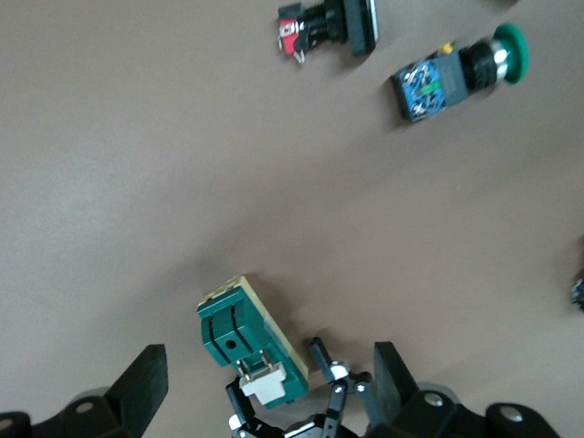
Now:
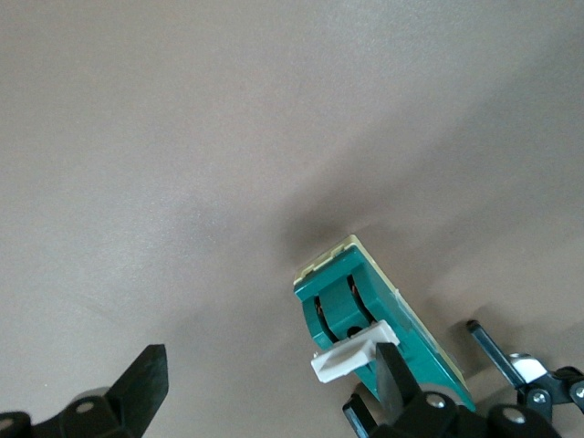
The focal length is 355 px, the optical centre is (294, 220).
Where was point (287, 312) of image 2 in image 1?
[194, 320]
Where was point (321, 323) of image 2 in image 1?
[210, 335]
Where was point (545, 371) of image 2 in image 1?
[347, 374]
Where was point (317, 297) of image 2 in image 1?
[211, 317]
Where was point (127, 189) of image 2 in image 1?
[82, 224]
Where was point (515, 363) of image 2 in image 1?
[331, 368]
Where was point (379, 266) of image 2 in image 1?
[259, 297]
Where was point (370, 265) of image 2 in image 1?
[249, 299]
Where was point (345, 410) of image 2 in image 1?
[227, 388]
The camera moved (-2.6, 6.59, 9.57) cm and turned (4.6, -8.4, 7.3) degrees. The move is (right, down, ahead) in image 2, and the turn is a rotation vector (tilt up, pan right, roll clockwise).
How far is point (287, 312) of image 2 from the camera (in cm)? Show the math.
Same point in image 1: (194, 320)
Lens distortion: small
Without the rotation = (194, 320) rotated by (-4.6, 8.4, -7.3) degrees = (261, 357)
Parallax in y = 357 - 312 = 45 px
Pixels from centre = 357 - 220 = 137 px
Depth = (focal length * move down - pixels from centre * move ahead) / parallax = (355 * 6.59 - 137 * 9.57) / 45 = (2339.45 - 1311.09) / 45 = 1028.36 / 45 = 22.9 cm
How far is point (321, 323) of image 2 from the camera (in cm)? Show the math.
Same point in image 1: (210, 335)
Lens distortion: small
Without the rotation = (210, 335) rotated by (-4.6, 8.4, -7.3) degrees = (279, 371)
Parallax in y = 371 - 323 = 48 px
Pixels from centre = 371 - 220 = 151 px
Depth = (focal length * move down - pixels from centre * move ahead) / parallax = (355 * 6.59 - 151 * 9.57) / 48 = (2339.45 - 1445.07) / 48 = 894.38 / 48 = 18.6 cm
